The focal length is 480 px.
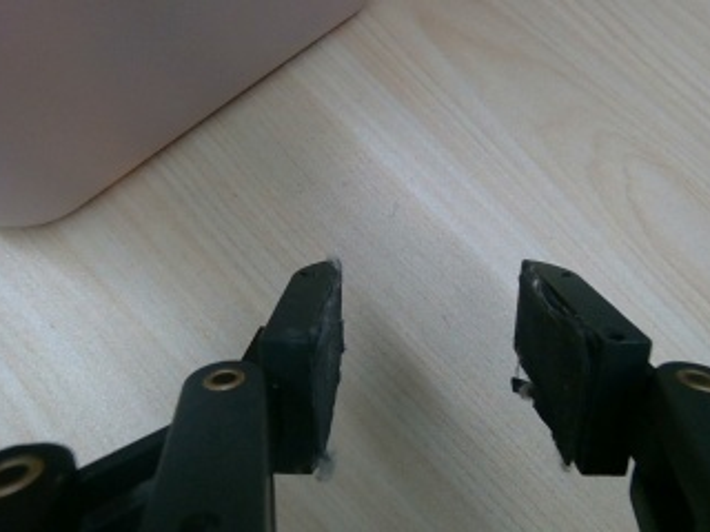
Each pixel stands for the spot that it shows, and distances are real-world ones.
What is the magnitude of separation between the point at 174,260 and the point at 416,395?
0.247 ft

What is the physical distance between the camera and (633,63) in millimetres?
175

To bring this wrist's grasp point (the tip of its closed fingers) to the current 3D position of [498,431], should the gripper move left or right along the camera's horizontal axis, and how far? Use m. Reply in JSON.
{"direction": "right", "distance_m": 0.023}

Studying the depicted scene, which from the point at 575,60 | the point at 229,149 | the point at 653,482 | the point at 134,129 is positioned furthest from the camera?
the point at 575,60

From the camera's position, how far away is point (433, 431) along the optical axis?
0.13 metres

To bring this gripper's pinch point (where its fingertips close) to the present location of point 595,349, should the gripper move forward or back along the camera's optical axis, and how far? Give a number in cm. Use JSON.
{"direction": "back", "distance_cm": 4.3}

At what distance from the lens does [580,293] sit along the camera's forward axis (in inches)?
3.20

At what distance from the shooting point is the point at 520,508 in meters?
0.12

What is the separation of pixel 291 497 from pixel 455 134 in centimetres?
11.7

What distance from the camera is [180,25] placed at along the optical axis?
4.36 inches

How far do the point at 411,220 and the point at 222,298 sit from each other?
0.06 metres

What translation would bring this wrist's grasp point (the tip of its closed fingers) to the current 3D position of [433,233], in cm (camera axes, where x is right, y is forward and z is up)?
(0.7, 3.3, 1.6)

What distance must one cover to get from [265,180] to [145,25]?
0.05m

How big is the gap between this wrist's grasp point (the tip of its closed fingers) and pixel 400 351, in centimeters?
2.8

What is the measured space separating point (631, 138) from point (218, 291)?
0.15 m

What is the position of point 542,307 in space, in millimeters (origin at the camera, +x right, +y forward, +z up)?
(34, 85, -7)

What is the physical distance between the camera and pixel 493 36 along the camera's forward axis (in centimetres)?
17.1

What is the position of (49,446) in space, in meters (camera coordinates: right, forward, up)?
(-0.037, 0.061, -0.022)

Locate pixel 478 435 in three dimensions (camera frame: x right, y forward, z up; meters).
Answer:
(0.033, 0.128, -0.046)

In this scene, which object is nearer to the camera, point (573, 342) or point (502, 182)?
point (573, 342)

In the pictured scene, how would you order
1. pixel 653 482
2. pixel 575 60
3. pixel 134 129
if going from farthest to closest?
pixel 575 60, pixel 134 129, pixel 653 482

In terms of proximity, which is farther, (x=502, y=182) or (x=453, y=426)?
(x=502, y=182)

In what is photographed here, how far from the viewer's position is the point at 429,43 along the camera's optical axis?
6.55 inches

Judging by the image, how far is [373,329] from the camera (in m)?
0.13

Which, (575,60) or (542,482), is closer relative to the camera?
(542,482)

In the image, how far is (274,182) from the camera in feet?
0.47

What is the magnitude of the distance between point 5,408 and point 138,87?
0.08 m
